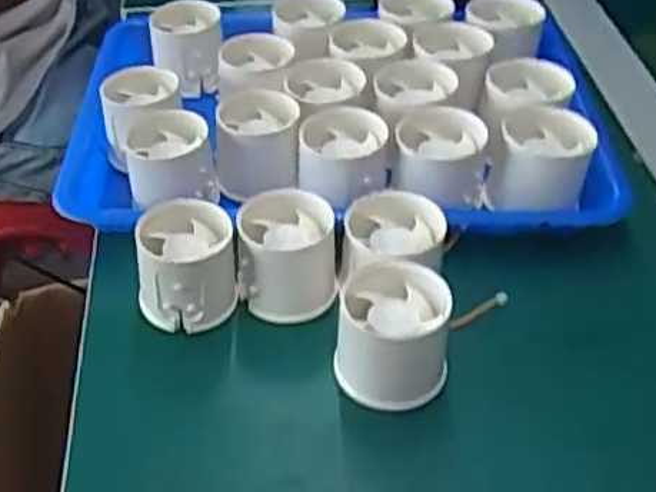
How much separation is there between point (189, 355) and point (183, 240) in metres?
0.063

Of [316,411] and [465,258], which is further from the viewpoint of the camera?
[465,258]

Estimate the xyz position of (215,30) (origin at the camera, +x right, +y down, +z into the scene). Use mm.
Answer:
(-80, -152, 627)

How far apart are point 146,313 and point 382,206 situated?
14.2cm

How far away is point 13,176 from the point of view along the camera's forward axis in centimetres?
96.8

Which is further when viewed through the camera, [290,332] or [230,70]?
[230,70]

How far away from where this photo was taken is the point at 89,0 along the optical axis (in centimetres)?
111.9

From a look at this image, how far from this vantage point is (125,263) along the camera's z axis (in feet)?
1.681

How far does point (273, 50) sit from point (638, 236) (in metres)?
0.255

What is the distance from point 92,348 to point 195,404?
7.2 cm

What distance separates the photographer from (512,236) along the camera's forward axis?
0.531m

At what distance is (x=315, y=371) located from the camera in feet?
1.545

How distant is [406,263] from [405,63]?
0.199m

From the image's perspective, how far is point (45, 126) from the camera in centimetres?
93.1

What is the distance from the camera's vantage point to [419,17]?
647mm

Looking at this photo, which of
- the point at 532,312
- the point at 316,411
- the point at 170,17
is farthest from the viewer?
the point at 170,17

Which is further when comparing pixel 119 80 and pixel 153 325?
pixel 119 80

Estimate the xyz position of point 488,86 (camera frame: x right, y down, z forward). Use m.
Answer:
(0.099, -0.101, 0.594)

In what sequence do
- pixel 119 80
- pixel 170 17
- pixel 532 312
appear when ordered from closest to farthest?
1. pixel 532 312
2. pixel 119 80
3. pixel 170 17

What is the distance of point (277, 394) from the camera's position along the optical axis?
1.514 ft

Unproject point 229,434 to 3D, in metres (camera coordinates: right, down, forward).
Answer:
(-0.050, 0.095, 0.445)

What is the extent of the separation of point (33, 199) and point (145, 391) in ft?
1.925

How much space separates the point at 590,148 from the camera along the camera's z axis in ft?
1.762
